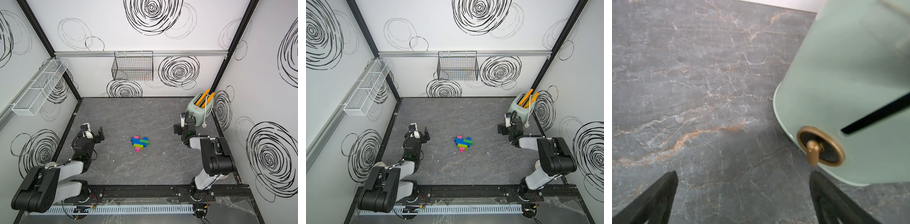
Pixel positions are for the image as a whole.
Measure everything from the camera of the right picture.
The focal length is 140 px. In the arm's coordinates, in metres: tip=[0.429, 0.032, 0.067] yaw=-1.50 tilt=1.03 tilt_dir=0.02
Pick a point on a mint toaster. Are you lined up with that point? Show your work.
Mint toaster: at (871, 83)
Where the gripper would land if lowered vertically: (739, 183)
Gap right in the picture ≈ 0.058 m
Gap up in the picture ≈ 0.035 m
Picture right, in the arm's axes = (cos(yaw), sin(yaw)) = (cos(-1.50), sin(-1.50)) = (0.071, -0.997)
Picture up, in the arm's axes = (-sin(yaw), cos(yaw)) = (0.997, 0.071)
Move = gap right × picture right + gap up × picture up = 0.058 × (0.071, -0.997) + 0.035 × (0.997, 0.071) = (0.039, -0.055) m
Target = tip + move = (0.429, 0.032) + (0.039, -0.055) = (0.468, -0.023) m
Length of the move = √(0.039² + (-0.055)²) = 0.067 m
Lined up (within 0.02 m)? 0.067 ≥ 0.02, so no
